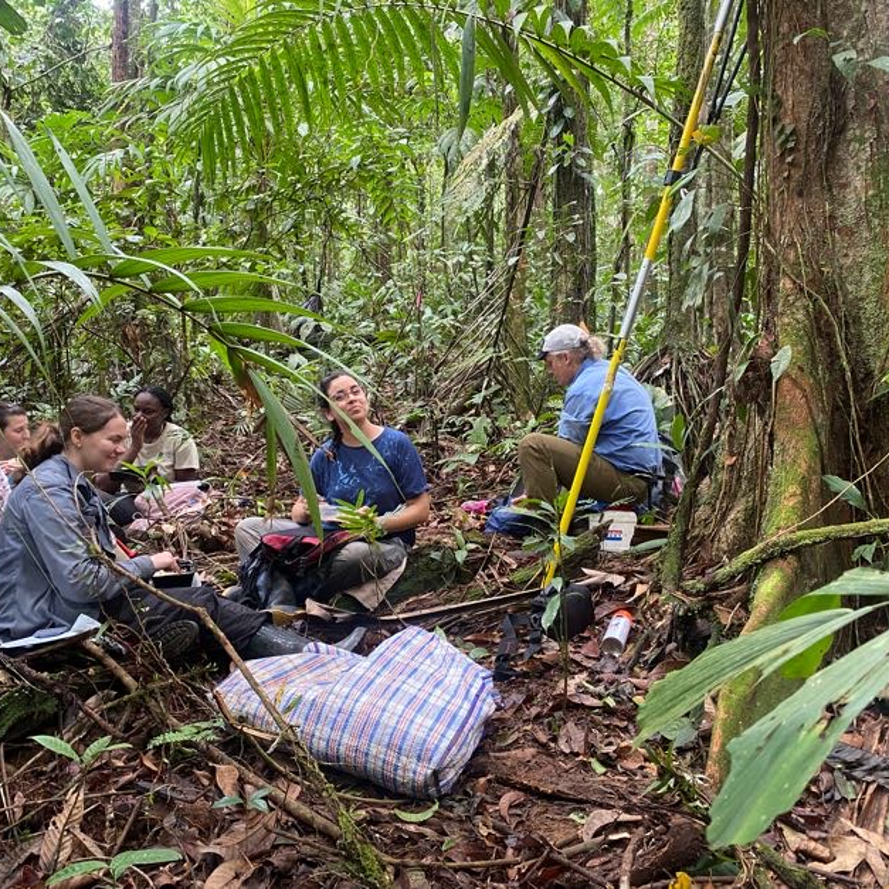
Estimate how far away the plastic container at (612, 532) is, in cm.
404.5
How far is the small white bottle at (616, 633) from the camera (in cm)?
306.8
